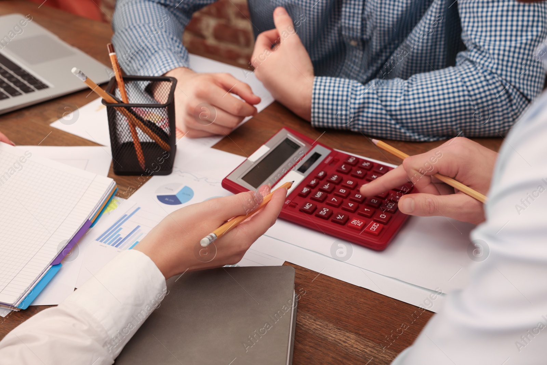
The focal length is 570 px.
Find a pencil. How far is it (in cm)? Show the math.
Position in the image: (126, 101)
Opposite edges: (109, 43), (144, 169)
Apparent size = √((144 - 109)² + (169 - 43)²) = 131 px
Actual size ≈ 13.7 cm
Distance = focal length · actual size / apparent size = 570 · 13.7 / 131 = 59.6 cm
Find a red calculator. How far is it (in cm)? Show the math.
Position in the image: (324, 188)
Opposite edges: (250, 156), (402, 223)
Apparent size = √((402 - 250)² + (223 - 156)²) = 166 px
Actual size ≈ 16.9 cm
Distance = focal length · actual size / apparent size = 570 · 16.9 / 166 = 58.0 cm
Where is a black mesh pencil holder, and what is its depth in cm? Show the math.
Position in the image: (143, 125)
Opposite edges: (142, 173), (144, 76)
Apparent size = √((144 - 142)² + (173 - 76)²) = 97 px
Actual size ≈ 10.3 cm
Distance = focal length · actual size / apparent size = 570 · 10.3 / 97 = 60.5 cm
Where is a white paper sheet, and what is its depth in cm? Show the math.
Position in the image: (98, 117)
Opposite edges: (52, 125), (258, 81)
Apparent size = √((258 - 52)² + (125 - 81)²) = 211 px
Actual size ≈ 26.2 cm
Distance = focal length · actual size / apparent size = 570 · 26.2 / 211 = 70.8 cm
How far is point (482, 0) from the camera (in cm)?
67.1
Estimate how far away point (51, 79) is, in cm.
74.4
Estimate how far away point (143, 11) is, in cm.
80.0
